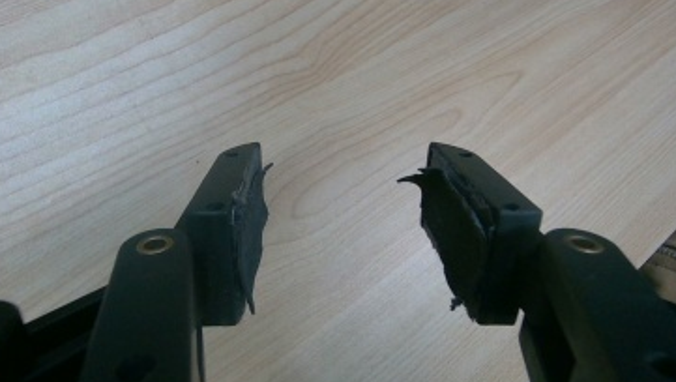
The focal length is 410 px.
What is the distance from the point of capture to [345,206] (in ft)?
0.618

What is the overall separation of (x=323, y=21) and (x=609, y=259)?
0.169 meters

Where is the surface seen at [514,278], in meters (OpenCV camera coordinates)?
(0.035, 0.017, 0.083)

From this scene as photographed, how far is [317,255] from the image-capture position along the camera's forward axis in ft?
0.593

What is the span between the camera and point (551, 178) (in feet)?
0.743

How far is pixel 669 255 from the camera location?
0.279 meters

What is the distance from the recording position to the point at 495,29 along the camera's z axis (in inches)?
9.10

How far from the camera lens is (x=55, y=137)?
15.6 centimetres

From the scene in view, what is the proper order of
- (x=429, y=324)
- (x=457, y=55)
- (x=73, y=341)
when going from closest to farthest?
(x=73, y=341) → (x=429, y=324) → (x=457, y=55)

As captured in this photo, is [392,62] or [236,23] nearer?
[236,23]

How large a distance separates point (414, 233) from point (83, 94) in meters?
0.158

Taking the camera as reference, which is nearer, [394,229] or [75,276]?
[75,276]

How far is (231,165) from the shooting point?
98mm

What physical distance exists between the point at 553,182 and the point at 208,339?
7.55 inches

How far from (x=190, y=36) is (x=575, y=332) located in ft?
0.591

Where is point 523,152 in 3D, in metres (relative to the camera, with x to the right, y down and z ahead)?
(0.099, -0.021, 0.223)

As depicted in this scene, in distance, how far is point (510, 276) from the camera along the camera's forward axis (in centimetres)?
8.3

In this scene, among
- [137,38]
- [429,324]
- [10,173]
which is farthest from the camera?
[429,324]

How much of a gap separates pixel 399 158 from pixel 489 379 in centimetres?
11.3

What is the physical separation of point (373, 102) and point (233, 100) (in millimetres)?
68

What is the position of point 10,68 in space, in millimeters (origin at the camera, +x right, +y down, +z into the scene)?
(-132, -50, 155)

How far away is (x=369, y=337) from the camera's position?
7.18 inches

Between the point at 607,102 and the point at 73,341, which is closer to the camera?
the point at 73,341
